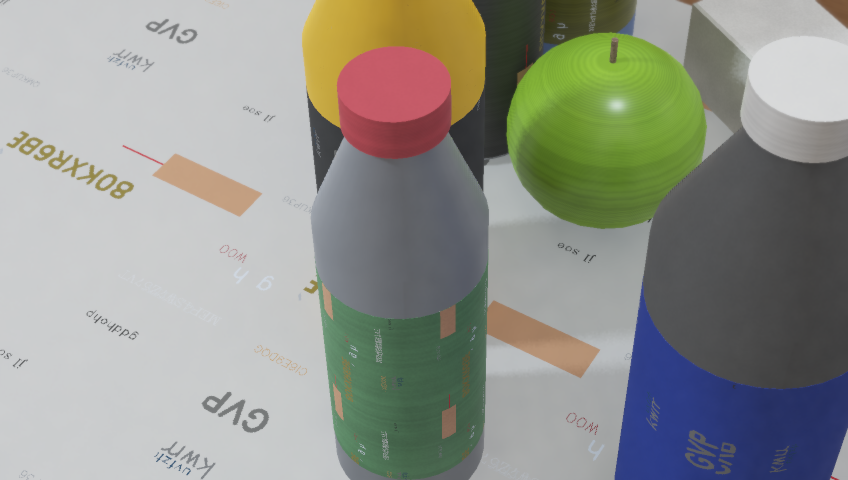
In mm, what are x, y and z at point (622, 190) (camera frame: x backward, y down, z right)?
(-521, -18, 72)

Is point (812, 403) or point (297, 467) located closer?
point (812, 403)

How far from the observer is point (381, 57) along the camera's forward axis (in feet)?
1.261

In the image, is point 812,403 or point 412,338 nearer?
point 812,403

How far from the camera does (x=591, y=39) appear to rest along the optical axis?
1.763ft

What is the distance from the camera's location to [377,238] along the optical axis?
39.2cm

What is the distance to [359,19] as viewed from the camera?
1.390 ft

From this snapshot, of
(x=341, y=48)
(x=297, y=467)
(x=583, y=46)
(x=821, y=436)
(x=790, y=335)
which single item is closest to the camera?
(x=790, y=335)

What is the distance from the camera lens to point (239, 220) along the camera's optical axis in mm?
570

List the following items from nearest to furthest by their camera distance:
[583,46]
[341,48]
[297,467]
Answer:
[341,48] → [297,467] → [583,46]

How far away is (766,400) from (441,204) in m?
0.100

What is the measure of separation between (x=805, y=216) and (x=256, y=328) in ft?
0.809

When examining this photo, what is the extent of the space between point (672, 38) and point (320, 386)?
0.789ft

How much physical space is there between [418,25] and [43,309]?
20.4 centimetres

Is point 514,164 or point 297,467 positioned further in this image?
point 514,164

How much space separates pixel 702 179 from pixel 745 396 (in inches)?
2.30

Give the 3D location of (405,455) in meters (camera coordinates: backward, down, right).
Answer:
(-0.459, 0.069, -0.006)

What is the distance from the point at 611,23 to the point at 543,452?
20.8cm

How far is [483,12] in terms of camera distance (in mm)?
529

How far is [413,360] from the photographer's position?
42.3cm

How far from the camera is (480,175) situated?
48.4 centimetres

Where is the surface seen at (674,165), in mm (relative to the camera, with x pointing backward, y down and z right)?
(-523, -27, 91)

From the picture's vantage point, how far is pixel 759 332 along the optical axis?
0.355 metres
